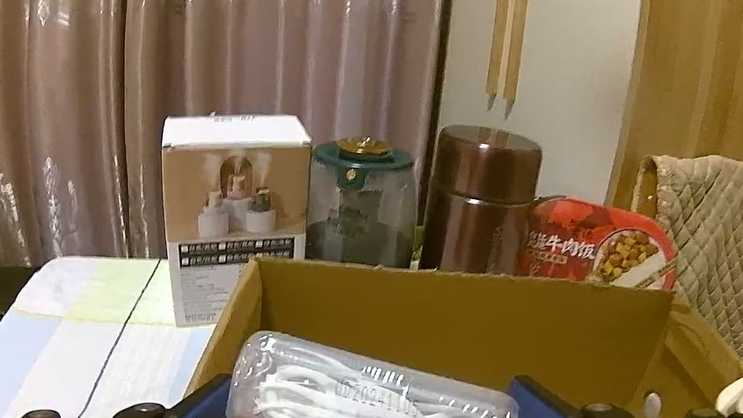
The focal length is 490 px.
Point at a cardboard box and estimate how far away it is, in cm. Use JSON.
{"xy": [233, 172], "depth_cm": 39.9}
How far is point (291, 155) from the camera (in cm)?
41.1
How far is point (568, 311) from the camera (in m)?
0.340
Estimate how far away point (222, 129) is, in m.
0.414
